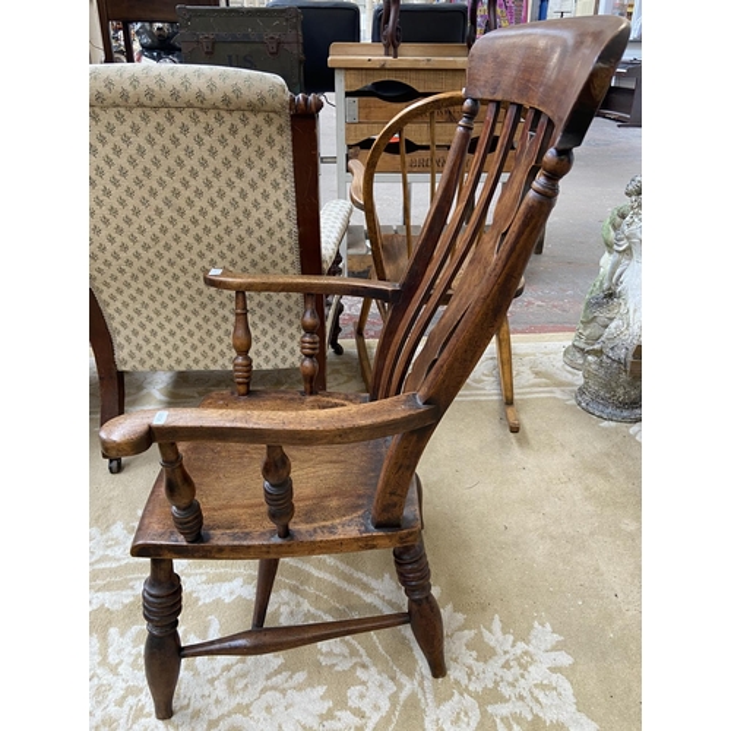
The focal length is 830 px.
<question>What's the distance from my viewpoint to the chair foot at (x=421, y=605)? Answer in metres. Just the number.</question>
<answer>1.45</answer>
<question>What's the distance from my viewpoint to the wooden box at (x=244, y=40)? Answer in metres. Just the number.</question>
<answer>3.04</answer>
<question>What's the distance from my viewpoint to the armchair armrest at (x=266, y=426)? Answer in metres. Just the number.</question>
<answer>1.13</answer>
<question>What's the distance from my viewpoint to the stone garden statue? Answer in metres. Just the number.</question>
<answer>2.29</answer>
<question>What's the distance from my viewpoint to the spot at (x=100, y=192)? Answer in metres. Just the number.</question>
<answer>1.76</answer>
